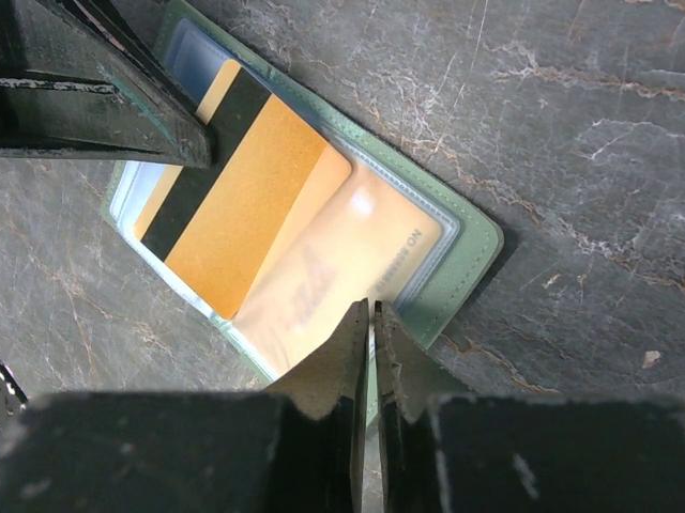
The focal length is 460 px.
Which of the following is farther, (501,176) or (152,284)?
(152,284)

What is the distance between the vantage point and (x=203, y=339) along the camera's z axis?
0.691 feet

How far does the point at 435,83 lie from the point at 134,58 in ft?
0.318

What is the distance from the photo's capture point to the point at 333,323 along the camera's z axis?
16.2 centimetres

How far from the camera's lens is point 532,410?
0.032 metres

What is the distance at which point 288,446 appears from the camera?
0.033 meters

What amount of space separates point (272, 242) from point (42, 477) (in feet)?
0.454

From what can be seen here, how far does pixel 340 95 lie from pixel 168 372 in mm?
154

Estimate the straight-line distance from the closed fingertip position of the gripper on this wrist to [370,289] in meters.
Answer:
0.008

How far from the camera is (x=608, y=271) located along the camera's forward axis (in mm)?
123

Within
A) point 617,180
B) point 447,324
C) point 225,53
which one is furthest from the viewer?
point 225,53

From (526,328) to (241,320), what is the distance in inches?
4.11

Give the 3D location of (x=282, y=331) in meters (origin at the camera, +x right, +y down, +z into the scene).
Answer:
(-0.022, 0.028, 0.173)

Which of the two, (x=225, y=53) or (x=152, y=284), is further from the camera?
(x=152, y=284)

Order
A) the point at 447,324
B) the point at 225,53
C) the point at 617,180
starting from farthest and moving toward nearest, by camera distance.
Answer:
the point at 225,53
the point at 447,324
the point at 617,180

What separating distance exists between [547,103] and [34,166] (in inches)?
10.14

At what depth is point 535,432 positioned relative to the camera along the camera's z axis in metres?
0.031

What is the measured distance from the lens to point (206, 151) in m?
0.163

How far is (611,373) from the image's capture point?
12.6 cm

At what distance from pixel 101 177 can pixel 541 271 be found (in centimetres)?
20.4

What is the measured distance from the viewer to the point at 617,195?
119mm

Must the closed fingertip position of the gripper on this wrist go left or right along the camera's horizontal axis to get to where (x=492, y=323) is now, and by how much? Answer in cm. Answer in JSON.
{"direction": "right", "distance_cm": 3.8}

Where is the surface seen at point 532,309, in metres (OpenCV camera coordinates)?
(0.057, 0.016, 0.135)

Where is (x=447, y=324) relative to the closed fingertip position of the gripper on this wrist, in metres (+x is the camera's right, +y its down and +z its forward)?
(0.025, 0.005, 0.000)

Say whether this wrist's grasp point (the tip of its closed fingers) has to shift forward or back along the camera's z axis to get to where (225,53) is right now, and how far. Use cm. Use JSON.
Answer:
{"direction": "forward", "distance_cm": 2.4}

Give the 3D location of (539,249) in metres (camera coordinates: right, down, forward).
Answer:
(0.058, -0.002, 0.131)

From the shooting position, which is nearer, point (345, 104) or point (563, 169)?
point (563, 169)
